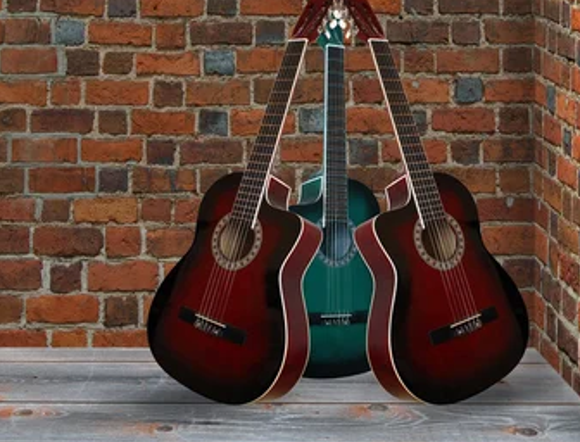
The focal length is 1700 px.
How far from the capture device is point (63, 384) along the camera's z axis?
420cm

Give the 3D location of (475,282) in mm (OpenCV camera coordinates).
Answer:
(434, 143, 3990)

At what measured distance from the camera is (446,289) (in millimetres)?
3955

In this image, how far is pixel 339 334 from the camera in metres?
4.16

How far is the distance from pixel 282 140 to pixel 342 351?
640 millimetres

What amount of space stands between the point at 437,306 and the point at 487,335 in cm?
15

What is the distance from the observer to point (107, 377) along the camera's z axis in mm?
4265

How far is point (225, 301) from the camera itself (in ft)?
13.0

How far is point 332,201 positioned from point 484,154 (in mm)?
574

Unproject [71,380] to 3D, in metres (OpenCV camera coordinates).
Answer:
(-0.55, 0.40, 4.24)

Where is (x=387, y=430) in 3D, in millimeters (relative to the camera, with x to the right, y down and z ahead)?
(219, 471, 3837)

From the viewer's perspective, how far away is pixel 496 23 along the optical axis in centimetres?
451

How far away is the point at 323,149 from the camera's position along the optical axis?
4334 millimetres

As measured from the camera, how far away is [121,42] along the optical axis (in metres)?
4.45

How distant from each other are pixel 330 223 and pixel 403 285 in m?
0.30

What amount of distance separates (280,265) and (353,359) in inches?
15.2

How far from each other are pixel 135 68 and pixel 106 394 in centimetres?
90

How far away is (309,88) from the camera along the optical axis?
449 centimetres
